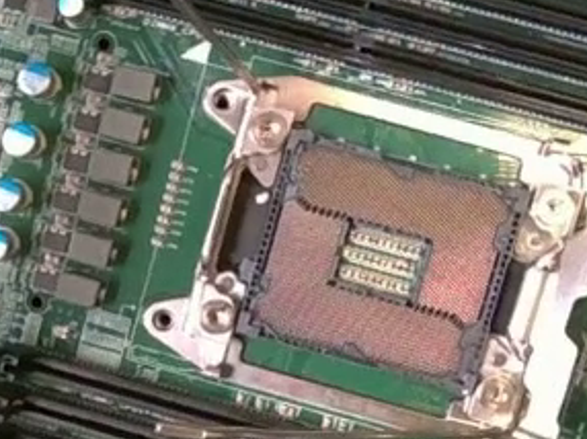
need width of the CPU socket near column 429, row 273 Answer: 8.5 cm
